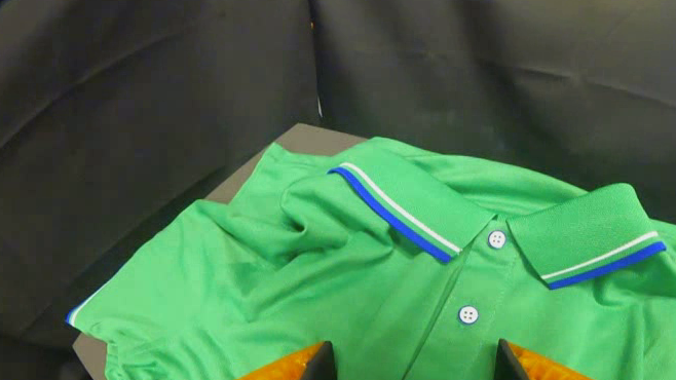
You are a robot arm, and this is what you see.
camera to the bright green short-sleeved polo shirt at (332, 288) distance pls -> It's 169 millimeters away.
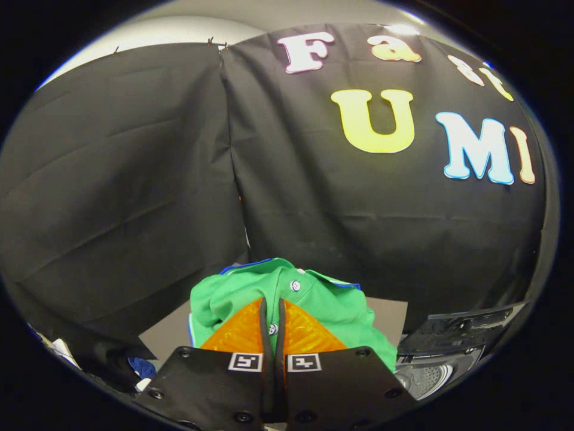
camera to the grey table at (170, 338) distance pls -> It's 218 millimeters away.
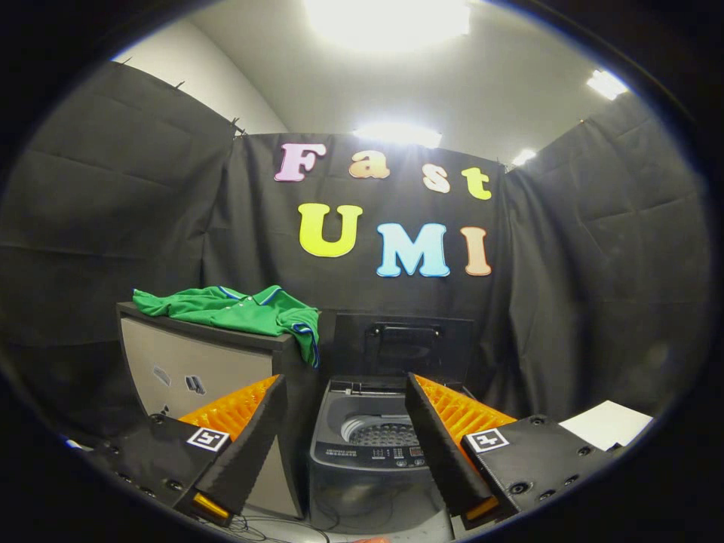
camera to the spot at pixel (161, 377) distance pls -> It's 300 millimeters away.
